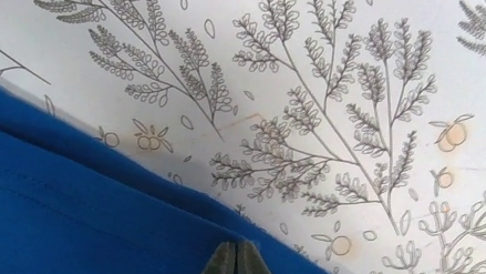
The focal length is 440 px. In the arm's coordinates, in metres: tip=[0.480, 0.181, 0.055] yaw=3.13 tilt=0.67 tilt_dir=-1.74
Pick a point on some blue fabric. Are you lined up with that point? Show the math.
Blue fabric: pixel (20, 221)
Where the gripper would land if it went straight down: (227, 222)
Error right in the picture: about -0.081 m
Error up in the picture: about 0.005 m
Picture right, in the arm's axes = (cos(yaw), sin(yaw)) = (cos(3.13), sin(3.13)) = (-1.000, 0.012)
Picture up, in the arm's axes = (-sin(yaw), cos(yaw)) = (-0.012, -1.000)
Move = error right * picture right + error up * picture up = -0.081 * (-1.000, 0.012) + 0.005 * (-0.012, -1.000) = (0.081, -0.006) m
Target = tip + move = (0.480, 0.181) + (0.081, -0.006) = (0.561, 0.175) m
Length of the move = sqrt(0.081^2 + (-0.006)^2) = 0.081 m
Lined up (within 0.02 m)? 0.081 >= 0.02, so no
